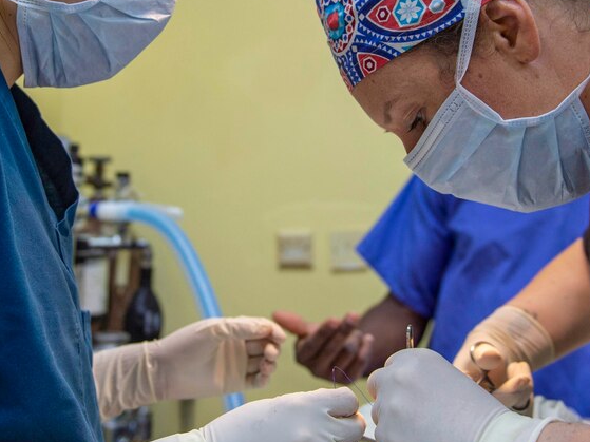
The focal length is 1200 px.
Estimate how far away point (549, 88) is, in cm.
92.7
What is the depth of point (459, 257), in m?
1.571
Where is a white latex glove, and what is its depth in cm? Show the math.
Position in the image: (188, 364)
Edges: (96, 387), (285, 339)
Span in pixels = sqrt((285 - 96)^2 + (387 - 339)^2) = 195 px
Physical span ≈ 18.7 cm
Depth = focal length * physical span / span in pixels = 1200 * 18.7 / 195 = 115.1 cm
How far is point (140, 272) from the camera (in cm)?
167.8
